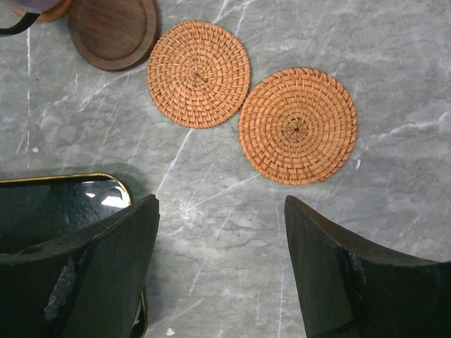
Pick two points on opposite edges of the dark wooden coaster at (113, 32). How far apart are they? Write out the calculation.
Physical span ≈ 8.8 cm
Opposite edges: (70, 35), (158, 35)
Apparent span = 158 − 70 = 88 px
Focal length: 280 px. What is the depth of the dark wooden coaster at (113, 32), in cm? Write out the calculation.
Depth = focal length × physical span ÷ apparent span = 280 × 8.8 ÷ 88 = 28.0 cm
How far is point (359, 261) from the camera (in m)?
0.063
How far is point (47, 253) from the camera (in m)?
0.070
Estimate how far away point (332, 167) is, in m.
0.253
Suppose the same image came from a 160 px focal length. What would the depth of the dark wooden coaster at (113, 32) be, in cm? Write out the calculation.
Depth = focal length × physical span ÷ apparent span = 160 × 8.8 ÷ 88 = 16.0 cm
